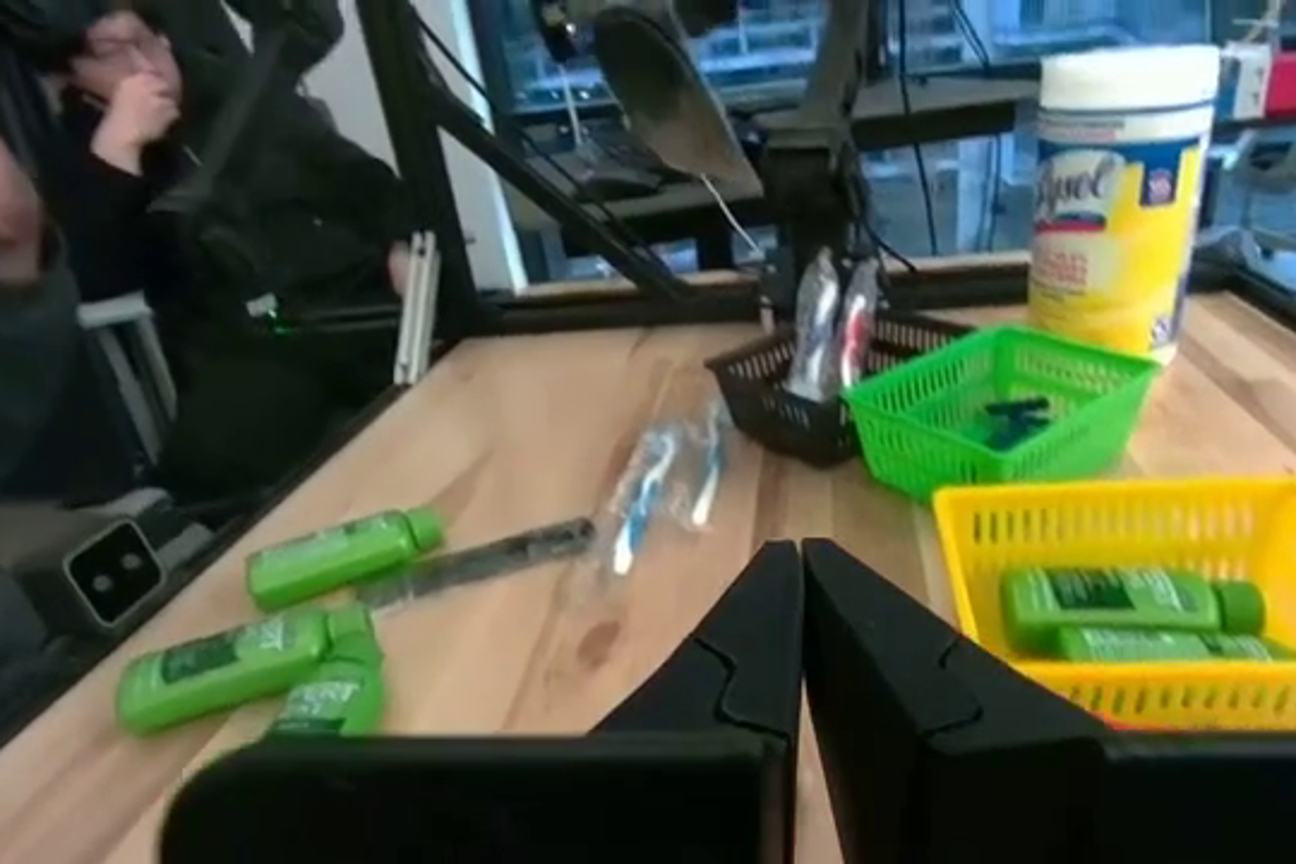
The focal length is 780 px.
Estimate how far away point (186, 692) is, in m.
0.330
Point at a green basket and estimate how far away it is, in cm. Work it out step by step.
Location: (1090, 416)
Edges: (857, 429), (1147, 386)
Size in pixels = √((1147 - 857)² + (429 - 386)²) = 293 px
Real size ≈ 16.4 cm
Distance = focal length × real size / size in pixels = 780 × 16.4 / 293 = 43.7 cm
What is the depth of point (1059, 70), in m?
0.527
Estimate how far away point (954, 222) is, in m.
3.208
